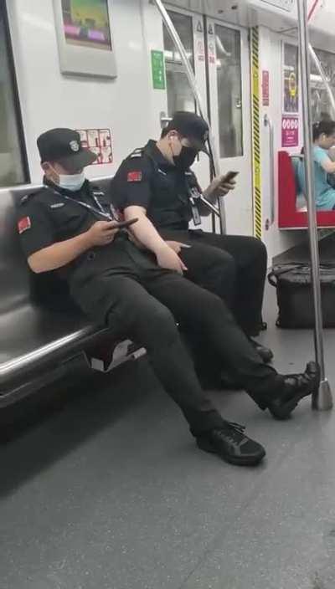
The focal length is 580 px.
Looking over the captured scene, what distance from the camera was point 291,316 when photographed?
12.0ft

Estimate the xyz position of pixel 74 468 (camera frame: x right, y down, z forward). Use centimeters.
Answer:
(-36, 68, 227)

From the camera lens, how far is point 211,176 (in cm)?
468

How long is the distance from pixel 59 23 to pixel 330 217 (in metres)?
2.95

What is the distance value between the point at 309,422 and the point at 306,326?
50.3 inches

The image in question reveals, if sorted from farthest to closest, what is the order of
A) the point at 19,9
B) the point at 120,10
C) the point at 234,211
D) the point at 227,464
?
the point at 234,211 → the point at 120,10 → the point at 19,9 → the point at 227,464

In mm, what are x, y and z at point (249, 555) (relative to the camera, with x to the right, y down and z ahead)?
(244, 773, 1730)

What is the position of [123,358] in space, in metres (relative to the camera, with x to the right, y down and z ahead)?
(-0.21, 0.30, 2.73)

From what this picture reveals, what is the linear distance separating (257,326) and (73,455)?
4.28ft

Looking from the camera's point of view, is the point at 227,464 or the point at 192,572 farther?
the point at 227,464

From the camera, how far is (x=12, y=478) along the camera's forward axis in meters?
2.22

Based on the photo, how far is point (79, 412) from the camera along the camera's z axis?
108 inches

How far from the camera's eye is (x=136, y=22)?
3660 mm

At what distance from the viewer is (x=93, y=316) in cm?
239

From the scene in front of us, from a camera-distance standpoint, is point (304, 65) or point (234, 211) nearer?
point (304, 65)

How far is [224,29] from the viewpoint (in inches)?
191

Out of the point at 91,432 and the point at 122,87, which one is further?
the point at 122,87

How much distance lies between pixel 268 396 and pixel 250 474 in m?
0.39

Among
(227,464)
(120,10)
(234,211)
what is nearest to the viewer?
(227,464)

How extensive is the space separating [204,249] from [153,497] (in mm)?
1268

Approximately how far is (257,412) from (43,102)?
1.90 meters

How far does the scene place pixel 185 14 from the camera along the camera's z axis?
4359 mm

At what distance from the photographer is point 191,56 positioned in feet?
14.7
